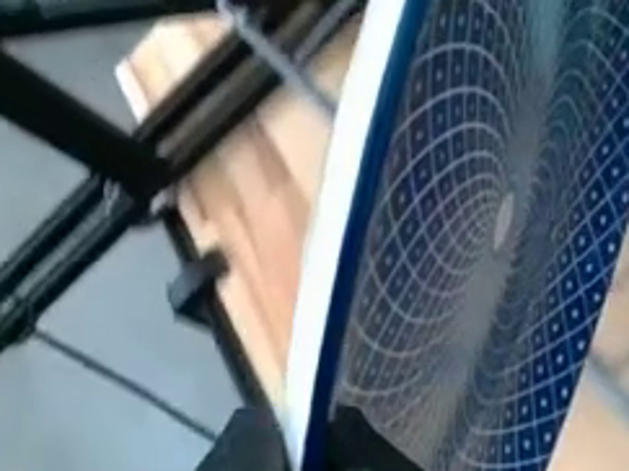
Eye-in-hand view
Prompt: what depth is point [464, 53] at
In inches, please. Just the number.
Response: 4.9

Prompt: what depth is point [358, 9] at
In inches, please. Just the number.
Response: 25.9

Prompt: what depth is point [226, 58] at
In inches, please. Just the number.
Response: 28.3

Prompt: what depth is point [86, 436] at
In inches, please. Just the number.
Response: 66.5

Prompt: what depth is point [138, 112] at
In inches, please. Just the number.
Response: 30.3

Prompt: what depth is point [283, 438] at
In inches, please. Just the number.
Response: 3.7

